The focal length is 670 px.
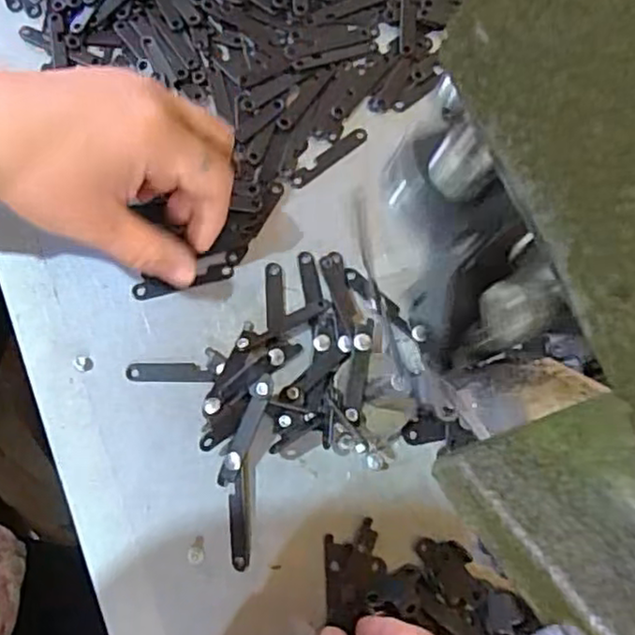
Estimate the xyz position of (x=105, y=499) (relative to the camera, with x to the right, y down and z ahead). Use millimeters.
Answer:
(-101, 86, 304)

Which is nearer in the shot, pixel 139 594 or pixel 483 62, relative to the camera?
pixel 483 62

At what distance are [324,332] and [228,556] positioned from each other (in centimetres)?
11.6

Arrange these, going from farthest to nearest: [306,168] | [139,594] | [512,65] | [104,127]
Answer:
[306,168], [139,594], [104,127], [512,65]

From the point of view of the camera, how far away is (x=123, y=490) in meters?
0.306

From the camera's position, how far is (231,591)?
30.4cm

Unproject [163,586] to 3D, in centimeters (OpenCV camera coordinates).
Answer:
(-7.1, 12.3, 29.8)

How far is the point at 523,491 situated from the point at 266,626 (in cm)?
19.4

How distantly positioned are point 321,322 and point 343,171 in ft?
0.283

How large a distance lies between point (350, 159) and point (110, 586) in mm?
247

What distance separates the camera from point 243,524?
308 millimetres

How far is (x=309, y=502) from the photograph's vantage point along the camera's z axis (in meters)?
0.320

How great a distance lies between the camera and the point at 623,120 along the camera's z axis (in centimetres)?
8.3

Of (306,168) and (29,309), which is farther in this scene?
(306,168)

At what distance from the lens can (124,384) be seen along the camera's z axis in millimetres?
317

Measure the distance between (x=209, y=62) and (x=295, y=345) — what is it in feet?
0.546

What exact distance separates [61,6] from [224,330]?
0.208 metres

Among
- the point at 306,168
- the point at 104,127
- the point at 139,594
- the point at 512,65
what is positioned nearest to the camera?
the point at 512,65

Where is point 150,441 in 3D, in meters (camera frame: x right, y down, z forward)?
(-0.082, 0.060, 0.315)

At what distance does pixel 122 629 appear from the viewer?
0.290m

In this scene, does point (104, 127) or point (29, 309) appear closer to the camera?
point (104, 127)

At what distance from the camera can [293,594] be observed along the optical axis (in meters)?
0.308

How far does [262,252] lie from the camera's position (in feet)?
1.137
